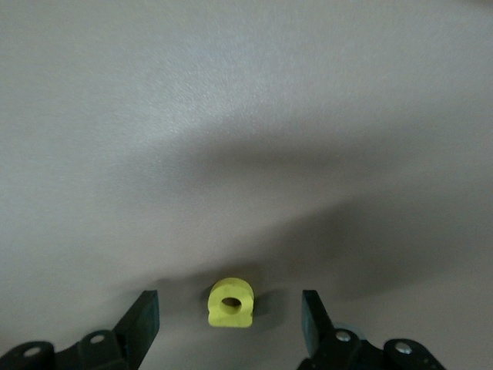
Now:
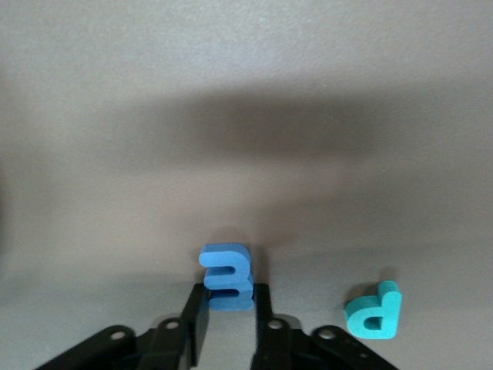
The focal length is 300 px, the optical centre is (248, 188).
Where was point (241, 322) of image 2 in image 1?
out of view
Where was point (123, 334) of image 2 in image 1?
on the gripper
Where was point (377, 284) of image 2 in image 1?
out of view
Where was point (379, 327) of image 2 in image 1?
out of view
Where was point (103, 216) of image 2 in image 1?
out of view
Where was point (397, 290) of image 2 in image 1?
out of view
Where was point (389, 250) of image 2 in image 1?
out of view
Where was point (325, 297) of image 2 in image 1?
out of view
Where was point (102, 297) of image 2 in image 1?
out of view
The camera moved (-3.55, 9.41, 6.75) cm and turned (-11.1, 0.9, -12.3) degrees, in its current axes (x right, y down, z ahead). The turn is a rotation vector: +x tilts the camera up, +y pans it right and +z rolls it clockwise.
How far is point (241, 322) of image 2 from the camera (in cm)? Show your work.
Match in image 1: out of view, so can't triangulate
Estimated depth ≈ 16.7 cm
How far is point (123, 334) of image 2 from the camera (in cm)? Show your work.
Match in image 1: it moves with the camera, so can't triangulate
Estimated depth ≈ 11.0 cm
